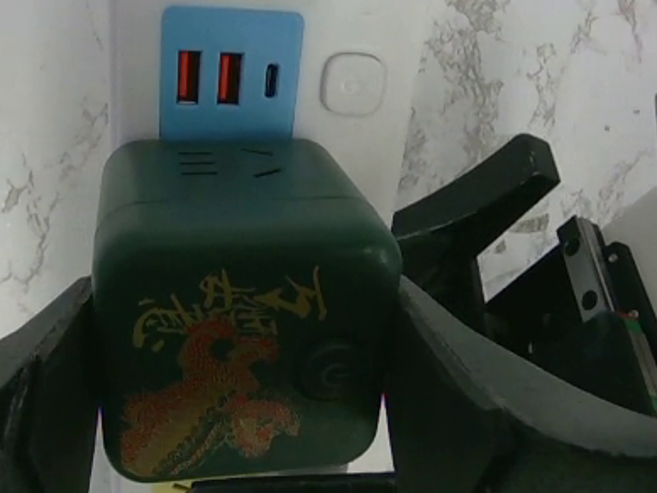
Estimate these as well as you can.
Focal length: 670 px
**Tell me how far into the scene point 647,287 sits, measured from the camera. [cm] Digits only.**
19.1

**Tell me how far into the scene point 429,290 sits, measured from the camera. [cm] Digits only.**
24.6

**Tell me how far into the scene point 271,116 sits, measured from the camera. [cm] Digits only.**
16.0

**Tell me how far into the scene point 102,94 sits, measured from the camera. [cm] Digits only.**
26.4

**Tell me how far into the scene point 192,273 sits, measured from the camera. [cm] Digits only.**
11.2

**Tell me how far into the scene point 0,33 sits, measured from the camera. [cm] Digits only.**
24.5

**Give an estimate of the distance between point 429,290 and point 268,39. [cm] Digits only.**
12.4

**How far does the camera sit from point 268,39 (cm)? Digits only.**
15.1

